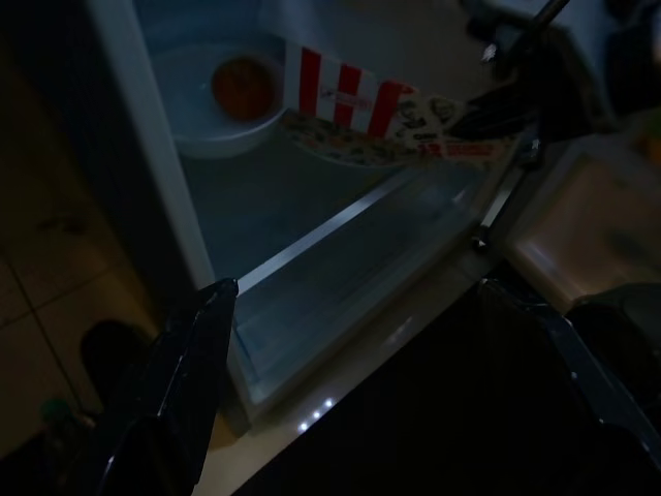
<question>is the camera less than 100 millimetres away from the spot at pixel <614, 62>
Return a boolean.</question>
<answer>false</answer>
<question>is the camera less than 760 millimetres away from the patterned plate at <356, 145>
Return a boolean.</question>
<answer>true</answer>
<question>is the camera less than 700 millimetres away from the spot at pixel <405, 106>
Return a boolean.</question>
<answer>true</answer>
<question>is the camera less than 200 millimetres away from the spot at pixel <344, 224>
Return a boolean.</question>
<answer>false</answer>
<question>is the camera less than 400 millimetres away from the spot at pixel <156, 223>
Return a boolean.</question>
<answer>true</answer>
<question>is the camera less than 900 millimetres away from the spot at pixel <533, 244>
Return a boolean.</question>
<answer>true</answer>
